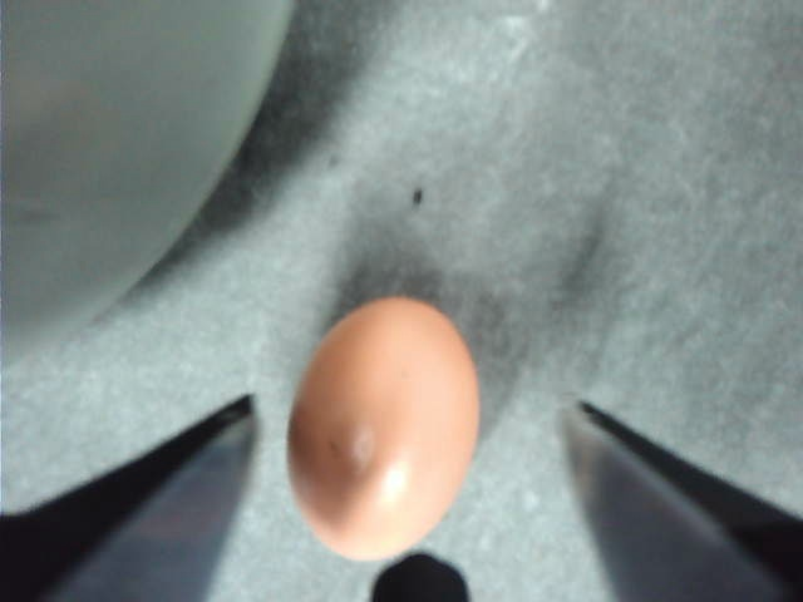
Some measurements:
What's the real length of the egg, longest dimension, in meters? About 0.060 metres.
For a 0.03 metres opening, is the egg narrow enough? no
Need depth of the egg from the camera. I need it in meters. 0.119 metres or so.
